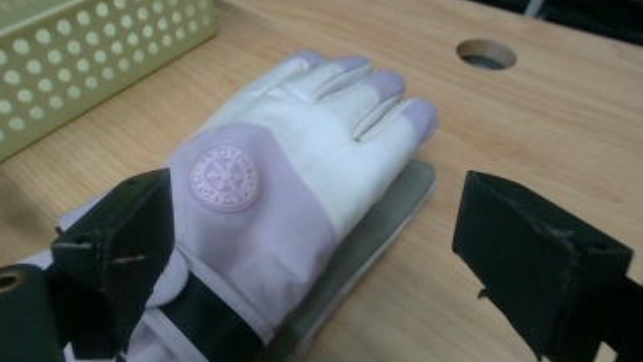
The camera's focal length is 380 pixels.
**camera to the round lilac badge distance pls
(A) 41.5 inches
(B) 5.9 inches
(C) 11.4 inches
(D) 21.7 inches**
(B) 5.9 inches

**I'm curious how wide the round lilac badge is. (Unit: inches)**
1.0 inches

